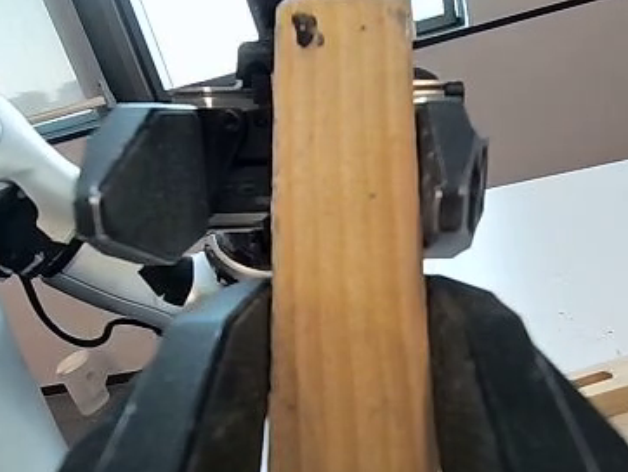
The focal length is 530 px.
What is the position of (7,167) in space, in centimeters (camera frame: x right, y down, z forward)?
(-18.2, -4.0, 34.0)

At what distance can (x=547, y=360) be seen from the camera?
0.066m

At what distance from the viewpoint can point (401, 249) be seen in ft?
0.300

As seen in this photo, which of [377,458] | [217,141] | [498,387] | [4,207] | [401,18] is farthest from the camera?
[4,207]

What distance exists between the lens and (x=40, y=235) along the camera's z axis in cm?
36.8

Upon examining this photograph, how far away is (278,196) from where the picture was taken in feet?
0.341

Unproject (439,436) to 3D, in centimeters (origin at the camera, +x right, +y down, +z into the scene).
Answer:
(2.0, 3.2, 8.1)

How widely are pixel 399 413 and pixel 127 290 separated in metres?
0.362

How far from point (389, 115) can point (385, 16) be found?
0.85 inches

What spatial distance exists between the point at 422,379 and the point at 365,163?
3.9 centimetres

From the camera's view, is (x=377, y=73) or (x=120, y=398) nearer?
(x=120, y=398)

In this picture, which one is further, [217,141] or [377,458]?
[217,141]

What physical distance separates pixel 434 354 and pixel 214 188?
0.095 metres

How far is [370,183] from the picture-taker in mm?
95

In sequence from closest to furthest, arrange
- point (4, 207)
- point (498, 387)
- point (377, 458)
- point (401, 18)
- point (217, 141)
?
point (498, 387), point (377, 458), point (401, 18), point (217, 141), point (4, 207)

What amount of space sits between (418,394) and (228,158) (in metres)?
0.103

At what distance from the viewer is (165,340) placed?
0.075m

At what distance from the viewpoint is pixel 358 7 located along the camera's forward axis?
0.107m

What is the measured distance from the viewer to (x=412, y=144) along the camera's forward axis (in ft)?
0.321

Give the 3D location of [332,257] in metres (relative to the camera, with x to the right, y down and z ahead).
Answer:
(0.003, 0.004, 0.092)

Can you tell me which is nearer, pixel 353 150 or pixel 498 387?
pixel 498 387

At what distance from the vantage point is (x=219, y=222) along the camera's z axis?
0.550 feet

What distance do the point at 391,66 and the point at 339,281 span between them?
0.043 metres
